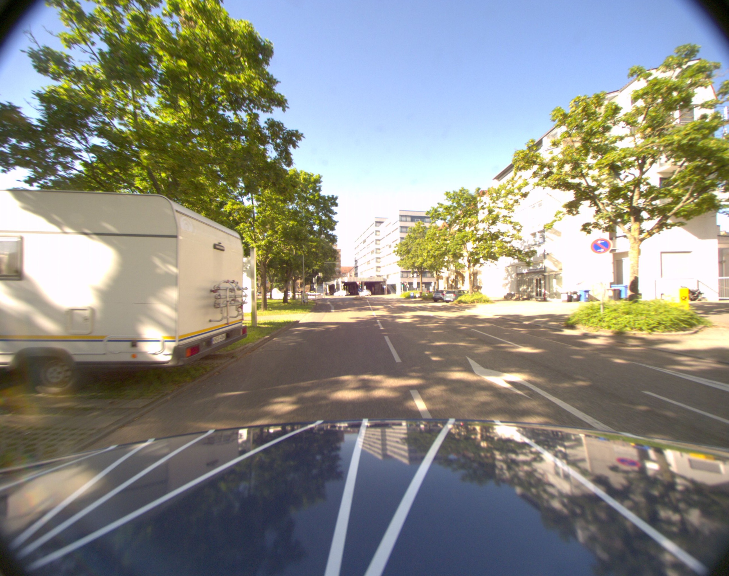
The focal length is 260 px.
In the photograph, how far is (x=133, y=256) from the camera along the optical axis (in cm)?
358

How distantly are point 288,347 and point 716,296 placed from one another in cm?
3217

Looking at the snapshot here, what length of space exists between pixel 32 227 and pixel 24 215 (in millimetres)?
205

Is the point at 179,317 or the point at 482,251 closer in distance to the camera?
the point at 179,317

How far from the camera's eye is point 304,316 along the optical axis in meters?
16.6

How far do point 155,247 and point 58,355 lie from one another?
6.54 ft

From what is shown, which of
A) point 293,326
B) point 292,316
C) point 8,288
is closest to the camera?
point 8,288

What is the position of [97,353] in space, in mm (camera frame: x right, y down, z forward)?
(-3736, 866, 3558)

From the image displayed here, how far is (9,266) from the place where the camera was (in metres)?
3.59

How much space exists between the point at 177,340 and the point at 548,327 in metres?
13.1

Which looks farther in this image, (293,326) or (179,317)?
(293,326)

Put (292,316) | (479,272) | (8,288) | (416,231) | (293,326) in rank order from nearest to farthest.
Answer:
(8,288), (293,326), (292,316), (479,272), (416,231)

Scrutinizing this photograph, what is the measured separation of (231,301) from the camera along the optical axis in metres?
5.30

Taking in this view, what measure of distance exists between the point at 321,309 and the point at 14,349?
18488mm

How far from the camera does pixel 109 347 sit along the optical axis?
3.59m

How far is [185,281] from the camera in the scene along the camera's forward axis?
3.93m

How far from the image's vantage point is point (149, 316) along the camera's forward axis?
11.8ft

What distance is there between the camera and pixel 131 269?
3583 millimetres

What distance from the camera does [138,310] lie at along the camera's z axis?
3606 millimetres

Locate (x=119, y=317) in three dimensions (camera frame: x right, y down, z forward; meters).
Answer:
(-3.46, 0.37, 3.59)

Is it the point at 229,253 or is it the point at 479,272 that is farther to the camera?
the point at 479,272

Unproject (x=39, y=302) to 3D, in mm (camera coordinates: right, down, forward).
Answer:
(-4504, 163, 3531)

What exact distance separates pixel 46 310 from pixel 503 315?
696 inches
